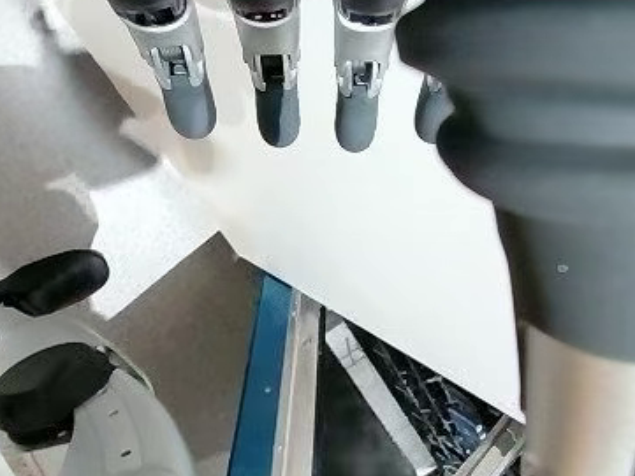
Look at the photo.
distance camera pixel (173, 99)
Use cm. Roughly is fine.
16
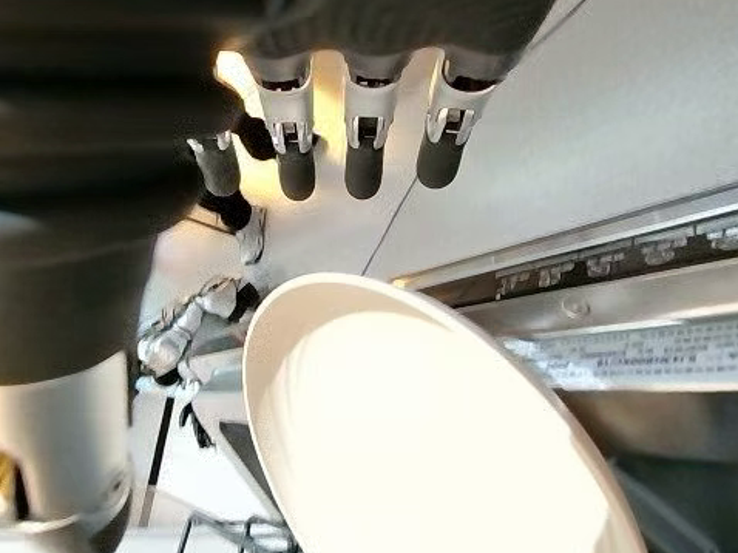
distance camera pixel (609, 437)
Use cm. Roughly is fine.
21
